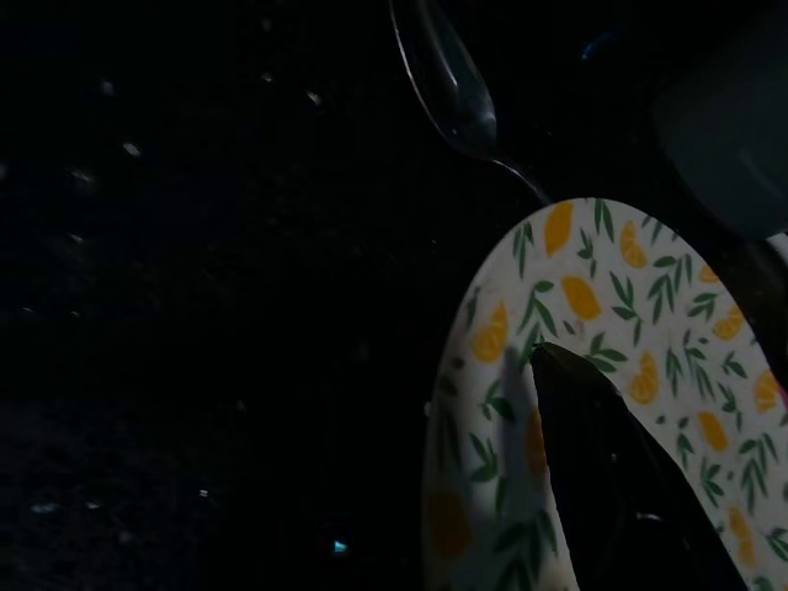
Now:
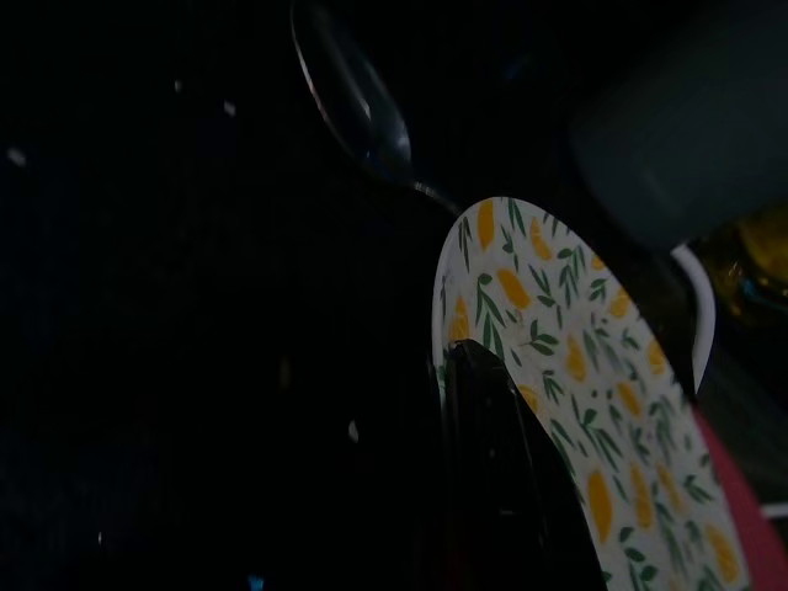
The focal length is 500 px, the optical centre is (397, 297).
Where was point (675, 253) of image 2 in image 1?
[772, 240]
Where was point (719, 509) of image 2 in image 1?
out of view
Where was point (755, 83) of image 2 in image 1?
out of view
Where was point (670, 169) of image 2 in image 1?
[768, 144]
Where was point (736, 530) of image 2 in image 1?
out of view
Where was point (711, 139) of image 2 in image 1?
out of view
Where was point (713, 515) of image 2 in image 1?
out of view
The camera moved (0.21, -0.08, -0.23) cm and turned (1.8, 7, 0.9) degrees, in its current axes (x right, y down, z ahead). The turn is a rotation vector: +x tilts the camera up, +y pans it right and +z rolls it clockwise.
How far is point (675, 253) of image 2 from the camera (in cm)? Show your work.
Same point in image 1: (772, 240)
Lens distortion: small
With the camera's turn undone = (772, 240) rotated by (-1.8, -7, -0.9) degrees = (682, 255)
Disparity in x = 682 - 675 = 7 px, too small to triangulate
Depth ≈ 31.2 cm
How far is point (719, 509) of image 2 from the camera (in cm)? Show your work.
Same point in image 1: out of view, so can't triangulate
Depth ≈ 18.3 cm
